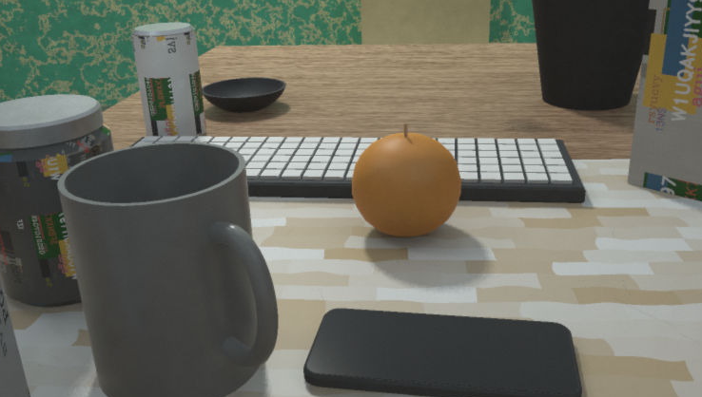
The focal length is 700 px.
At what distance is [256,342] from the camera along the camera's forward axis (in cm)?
32.8

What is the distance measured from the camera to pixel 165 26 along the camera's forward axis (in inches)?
29.29

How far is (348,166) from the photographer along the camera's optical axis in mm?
634

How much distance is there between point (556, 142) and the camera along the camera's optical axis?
67.5 centimetres

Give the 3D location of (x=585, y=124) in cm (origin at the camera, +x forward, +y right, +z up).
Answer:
(77.3, 25.7, 8.1)

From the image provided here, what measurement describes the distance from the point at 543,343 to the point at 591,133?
42.0cm

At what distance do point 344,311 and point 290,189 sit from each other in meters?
0.205

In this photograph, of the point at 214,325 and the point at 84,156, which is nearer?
the point at 214,325

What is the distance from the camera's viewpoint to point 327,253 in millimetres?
508

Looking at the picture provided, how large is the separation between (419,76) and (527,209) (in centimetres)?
49.2

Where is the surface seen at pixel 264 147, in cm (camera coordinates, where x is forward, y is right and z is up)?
(68.4, -8.4, 5.0)

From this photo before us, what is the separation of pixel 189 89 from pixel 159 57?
0.153 ft

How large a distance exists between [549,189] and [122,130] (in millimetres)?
500

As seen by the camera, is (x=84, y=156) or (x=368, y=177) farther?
(x=368, y=177)

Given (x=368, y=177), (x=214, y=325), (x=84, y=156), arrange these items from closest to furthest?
1. (x=214, y=325)
2. (x=84, y=156)
3. (x=368, y=177)

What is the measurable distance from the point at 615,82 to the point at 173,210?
0.639 m

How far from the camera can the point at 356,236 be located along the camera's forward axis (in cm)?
53.1

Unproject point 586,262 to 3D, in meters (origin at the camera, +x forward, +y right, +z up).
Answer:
(0.481, 0.161, -0.044)

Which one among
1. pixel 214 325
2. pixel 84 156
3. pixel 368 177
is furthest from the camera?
pixel 368 177

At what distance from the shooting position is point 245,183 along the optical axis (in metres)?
0.352

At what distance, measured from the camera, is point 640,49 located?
0.801 meters

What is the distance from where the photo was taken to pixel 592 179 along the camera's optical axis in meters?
0.621
